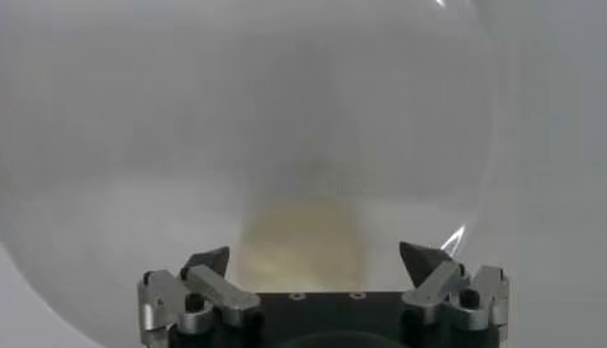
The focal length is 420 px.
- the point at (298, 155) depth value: 0.275 metres
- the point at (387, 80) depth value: 0.282 metres
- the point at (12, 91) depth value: 0.222 metres
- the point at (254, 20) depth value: 0.259 metres
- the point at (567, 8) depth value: 0.316 metres
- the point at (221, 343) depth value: 0.139 metres
